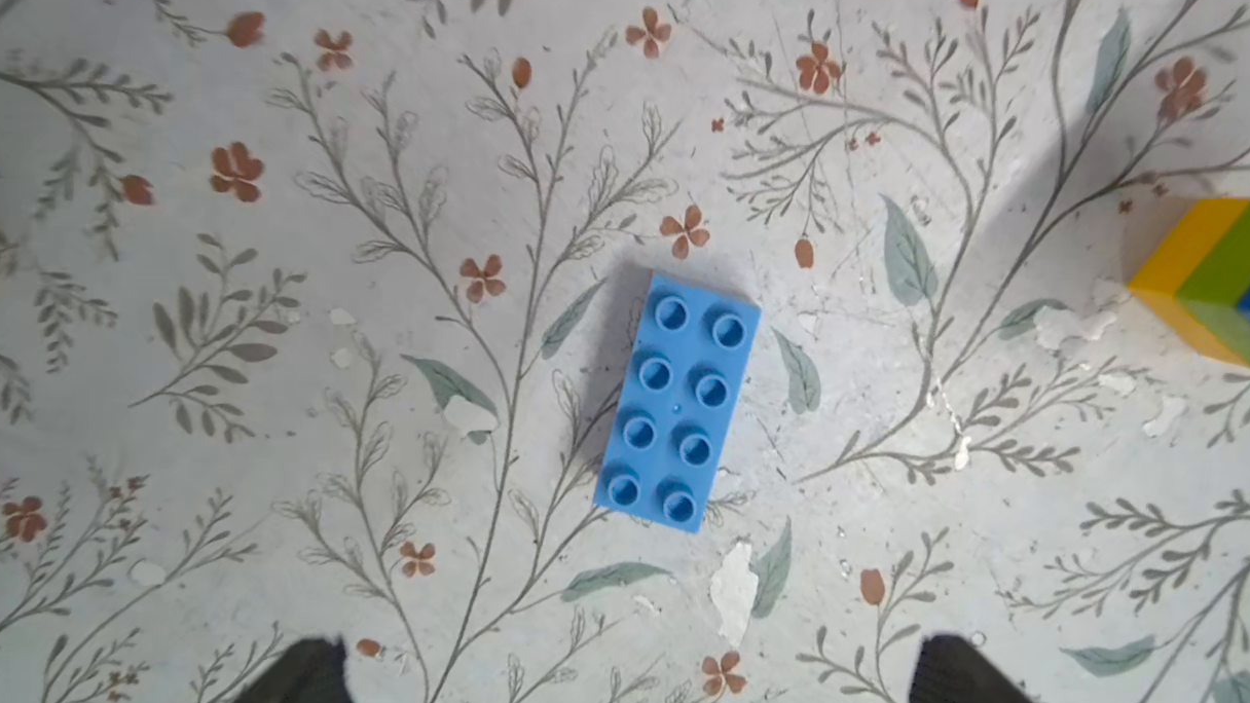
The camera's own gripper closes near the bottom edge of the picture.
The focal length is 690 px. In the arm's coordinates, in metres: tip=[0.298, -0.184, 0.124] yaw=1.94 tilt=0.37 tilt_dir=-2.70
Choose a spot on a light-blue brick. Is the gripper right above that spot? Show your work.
Light-blue brick: at (676, 400)
Spot straight below the gripper: (659, 440)
Error right in the image ~ 0.005 m
Error up in the image ~ 0.010 m
Image right, in the arm's axes = (cos(yaw), sin(yaw)) = (cos(1.94), sin(1.94)) = (-0.361, 0.933)
Image up, in the arm's axes = (-sin(yaw), cos(yaw)) = (-0.933, -0.361)
Move = error right * image right + error up * image up = 0.005 * (-0.361, 0.933) + 0.010 * (-0.933, -0.361) = (-0.011, 0.001) m
Target = tip + move = (0.298, -0.184) + (-0.011, 0.001) = (0.287, -0.183) m
Length of the move = sqrt((-0.011)**2 + 0.001**2) = 0.011 m
Lined up (within 0.02 m)? 0.011 < 0.02, so yes
